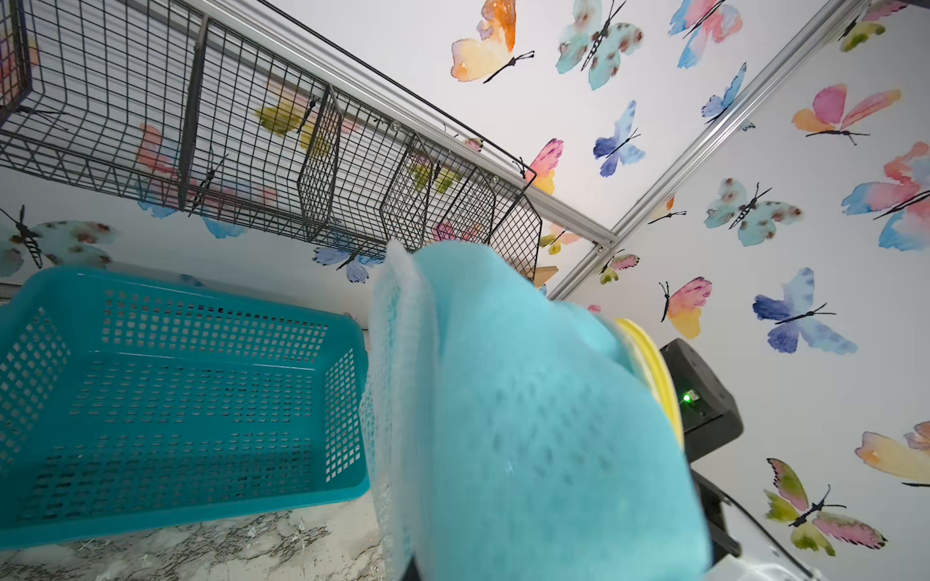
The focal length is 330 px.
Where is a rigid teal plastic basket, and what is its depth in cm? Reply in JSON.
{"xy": [179, 398], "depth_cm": 42.7}
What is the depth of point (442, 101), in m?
0.466
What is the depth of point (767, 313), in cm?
58.9
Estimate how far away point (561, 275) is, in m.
0.876
